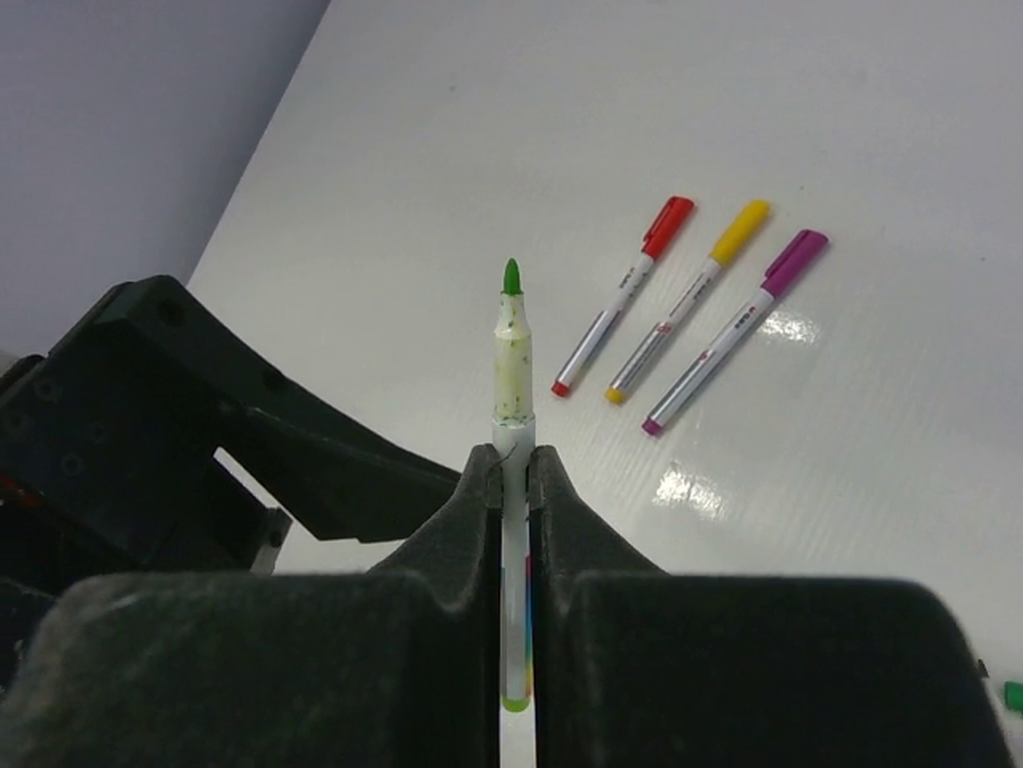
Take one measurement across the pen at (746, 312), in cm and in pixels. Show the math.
True size ~ 13.9 cm
Endpoints: (644, 429), (817, 232)
Size in the image = sqrt((817 - 644)**2 + (429 - 232)**2) = 262 px
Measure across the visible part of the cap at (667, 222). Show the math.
True size ~ 3.9 cm
Endpoints: (647, 253), (684, 199)
Size in the image = sqrt((684 - 647)**2 + (253 - 199)**2) = 65 px
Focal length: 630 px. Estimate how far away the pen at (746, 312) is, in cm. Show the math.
Depth = focal length * true size / size in the image = 630 * 13.9 / 262 = 33.4 cm
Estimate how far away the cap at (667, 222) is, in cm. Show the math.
Depth = focal length * true size / size in the image = 630 * 3.9 / 65 = 37.8 cm
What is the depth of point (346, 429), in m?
0.178
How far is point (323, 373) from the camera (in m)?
0.503
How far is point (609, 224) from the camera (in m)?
0.406
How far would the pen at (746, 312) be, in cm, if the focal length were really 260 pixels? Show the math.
Depth = focal length * true size / size in the image = 260 * 13.9 / 262 = 13.8 cm
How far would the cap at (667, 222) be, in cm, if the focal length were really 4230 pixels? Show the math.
Depth = focal length * true size / size in the image = 4230 * 3.9 / 65 = 253.8 cm
